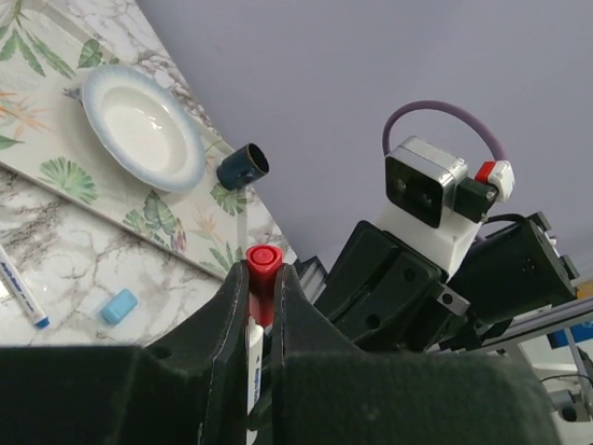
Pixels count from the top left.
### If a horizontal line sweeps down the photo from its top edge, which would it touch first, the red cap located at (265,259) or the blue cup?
the blue cup

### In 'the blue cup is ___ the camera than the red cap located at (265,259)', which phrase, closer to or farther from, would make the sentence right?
farther from

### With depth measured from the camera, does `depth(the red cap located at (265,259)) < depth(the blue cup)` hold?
yes

